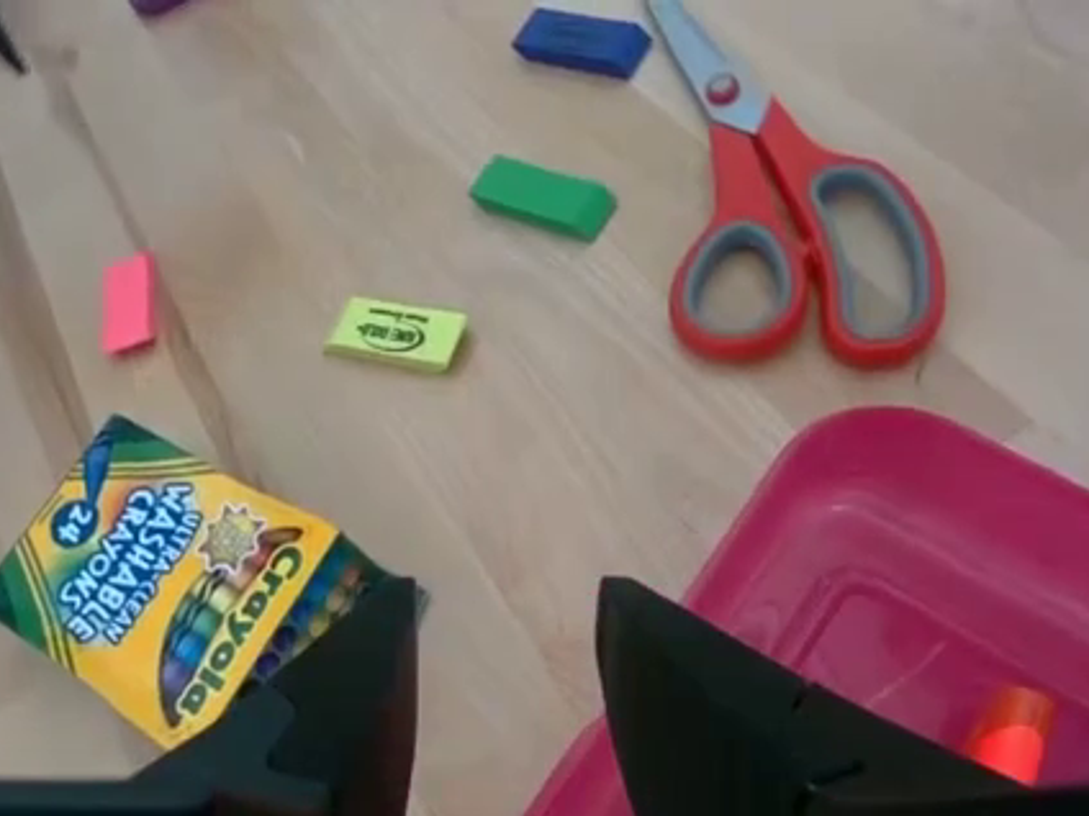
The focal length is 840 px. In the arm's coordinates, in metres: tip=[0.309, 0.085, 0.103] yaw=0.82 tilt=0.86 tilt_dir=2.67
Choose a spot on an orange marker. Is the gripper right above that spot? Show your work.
Orange marker: at (1013, 730)
Where the gripper would land: (610, 734)
Offset right in the image ~ 0.083 m
Offset up in the image ~ -0.005 m
Image right, in the arm's axes = (cos(yaw), sin(yaw)) = (cos(0.82), sin(0.82)) = (0.682, 0.731)
Image up, in the arm's axes = (-sin(yaw), cos(yaw)) = (-0.731, 0.682)
Move = offset right * image right + offset up * image up = 0.083 * (0.682, 0.731) + (-0.005) * (-0.731, 0.682) = (0.060, 0.057) m
New position = tip + move = (0.309, 0.085) + (0.060, 0.057) = (0.369, 0.142) m
Distance to move = sqrt(0.060**2 + 0.057**2) = 0.083 m
Lined up (within 0.02 m)? 0.083 >= 0.02, so no
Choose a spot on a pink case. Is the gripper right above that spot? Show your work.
Pink case: at (925, 573)
Where the gripper would land: (610, 734)
Offset right in the image ~ 0.077 m
Offset up in the image ~ 0.031 m
Image right, in the arm's axes = (cos(yaw), sin(yaw)) = (cos(0.82), sin(0.82)) = (0.682, 0.731)
Image up, in the arm's axes = (-sin(yaw), cos(yaw)) = (-0.731, 0.682)
Move = offset right * image right + offset up * image up = 0.077 * (0.682, 0.731) + 0.031 * (-0.731, 0.682) = (0.030, 0.077) m
New position = tip + move = (0.309, 0.085) + (0.030, 0.077) = (0.339, 0.162) m
Distance to move = sqrt(0.030**2 + 0.077**2) = 0.083 m
Lined up (within 0.02 m)? 0.083 >= 0.02, so no
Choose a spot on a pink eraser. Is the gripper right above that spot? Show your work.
Pink eraser: at (127, 286)
Where the gripper would land: (610, 734)
Offset right in the image ~ -0.168 m
Offset up in the image ~ 0.174 m
Image right, in the arm's axes = (cos(yaw), sin(yaw)) = (cos(0.82), sin(0.82)) = (0.682, 0.731)
Image up, in the arm's axes = (-sin(yaw), cos(yaw)) = (-0.731, 0.682)
Move = offset right * image right + offset up * image up = -0.168 * (0.682, 0.731) + 0.174 * (-0.731, 0.682) = (-0.242, -0.004) m
New position = tip + move = (0.309, 0.085) + (-0.242, -0.004) = (0.067, 0.081) m
Distance to move = sqrt((-0.242)**2 + (-0.004)**2) = 0.242 m
Lined up (within 0.02 m)? 0.242 >= 0.02, so no
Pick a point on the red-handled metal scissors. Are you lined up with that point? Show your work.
Red-handled metal scissors: at (766, 152)
Where the gripper would land: (610, 734)
Offset right in the image ~ 0.066 m
Offset up in the image ~ 0.175 m
Image right, in the arm's axes = (cos(yaw), sin(yaw)) = (cos(0.82), sin(0.82)) = (0.682, 0.731)
Image up, in the arm's axes = (-sin(yaw), cos(yaw)) = (-0.731, 0.682)
Move = offset right * image right + offset up * image up = 0.066 * (0.682, 0.731) + 0.175 * (-0.731, 0.682) = (-0.083, 0.168) m
New position = tip + move = (0.309, 0.085) + (-0.083, 0.168) = (0.226, 0.253) m
Distance to move = sqrt((-0.083)**2 + 0.168**2) = 0.187 m
Lined up (within 0.02 m)? 0.187 >= 0.02, so no
